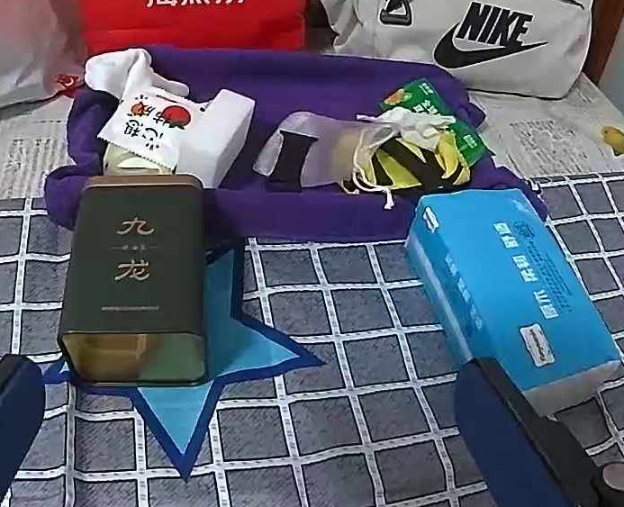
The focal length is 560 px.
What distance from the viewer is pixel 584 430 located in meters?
0.326

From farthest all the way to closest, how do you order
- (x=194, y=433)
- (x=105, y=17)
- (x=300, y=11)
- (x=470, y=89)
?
(x=470, y=89)
(x=300, y=11)
(x=105, y=17)
(x=194, y=433)

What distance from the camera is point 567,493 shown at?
75 mm

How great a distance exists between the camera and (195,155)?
1.244ft

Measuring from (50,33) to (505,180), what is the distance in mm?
435

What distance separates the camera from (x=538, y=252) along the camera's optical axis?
347mm

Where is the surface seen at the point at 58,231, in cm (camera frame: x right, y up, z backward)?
(-18.1, 1.4, -36.8)

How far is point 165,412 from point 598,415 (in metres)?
0.283

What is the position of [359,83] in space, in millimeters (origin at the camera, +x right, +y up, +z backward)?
(50, 170, -538)

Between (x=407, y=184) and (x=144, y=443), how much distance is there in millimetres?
262

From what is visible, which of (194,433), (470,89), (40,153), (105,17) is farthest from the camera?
(470,89)

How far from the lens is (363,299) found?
1.239 ft

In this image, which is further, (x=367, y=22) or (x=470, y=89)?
(x=470, y=89)

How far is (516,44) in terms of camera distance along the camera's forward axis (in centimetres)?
54.8

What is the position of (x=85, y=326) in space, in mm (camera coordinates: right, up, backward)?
(-116, -39, -268)

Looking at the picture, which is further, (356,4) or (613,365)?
(356,4)

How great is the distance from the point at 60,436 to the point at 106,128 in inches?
8.99

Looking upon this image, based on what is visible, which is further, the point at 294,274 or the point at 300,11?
the point at 300,11

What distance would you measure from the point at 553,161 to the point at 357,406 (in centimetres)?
34.9

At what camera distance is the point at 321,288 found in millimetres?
377

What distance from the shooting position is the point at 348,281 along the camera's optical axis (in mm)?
389

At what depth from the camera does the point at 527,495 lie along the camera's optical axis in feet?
0.281

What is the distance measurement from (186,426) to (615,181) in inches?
17.61
